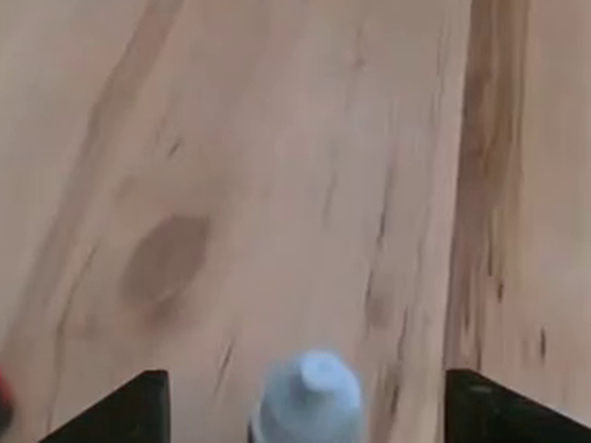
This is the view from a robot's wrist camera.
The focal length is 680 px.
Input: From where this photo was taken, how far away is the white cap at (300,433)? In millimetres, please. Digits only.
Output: 100
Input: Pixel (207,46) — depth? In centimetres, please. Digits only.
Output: 21
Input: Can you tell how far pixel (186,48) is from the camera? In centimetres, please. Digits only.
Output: 21
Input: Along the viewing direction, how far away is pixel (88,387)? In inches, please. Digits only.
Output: 6
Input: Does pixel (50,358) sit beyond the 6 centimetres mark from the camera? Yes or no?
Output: yes
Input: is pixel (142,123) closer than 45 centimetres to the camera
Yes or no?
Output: yes
